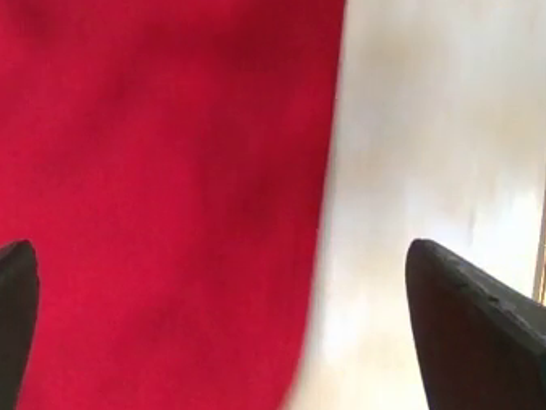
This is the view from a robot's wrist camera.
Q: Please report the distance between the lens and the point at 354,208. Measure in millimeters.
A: About 236 millimeters
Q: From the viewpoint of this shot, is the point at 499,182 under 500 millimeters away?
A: Yes
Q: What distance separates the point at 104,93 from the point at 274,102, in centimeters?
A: About 5.9 centimeters
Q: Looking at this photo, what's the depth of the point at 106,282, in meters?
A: About 0.253 meters
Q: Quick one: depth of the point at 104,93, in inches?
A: About 9.3 inches
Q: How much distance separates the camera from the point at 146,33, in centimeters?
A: About 23.1 centimeters
